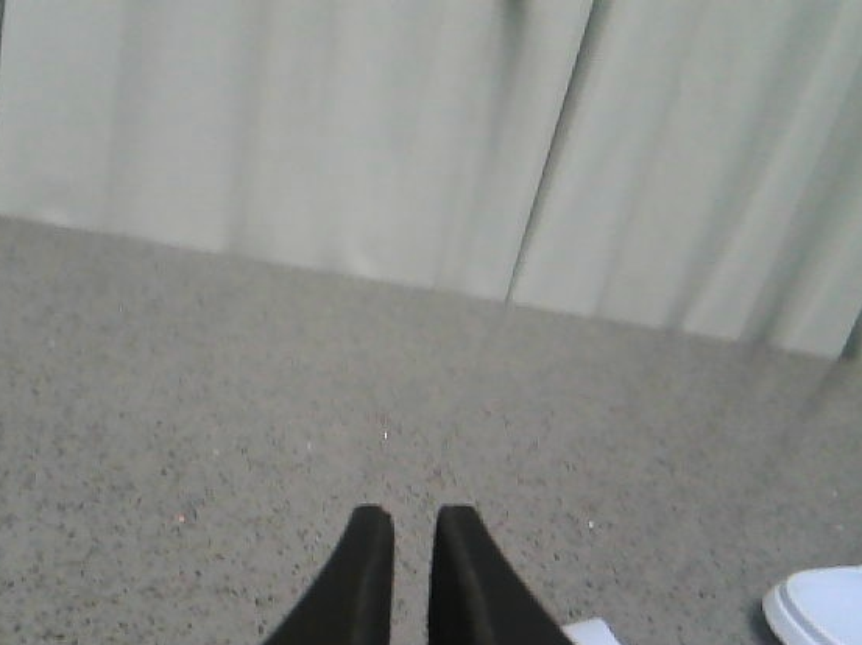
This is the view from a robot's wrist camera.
Operator: Say whether the arm needs to shift left or right to align with the slipper at <844, 619>.
Robot: Right
Operator: In gripper-forward terms, how far away is the slipper at <844, 619> from the tips?
Robot: 0.210 m
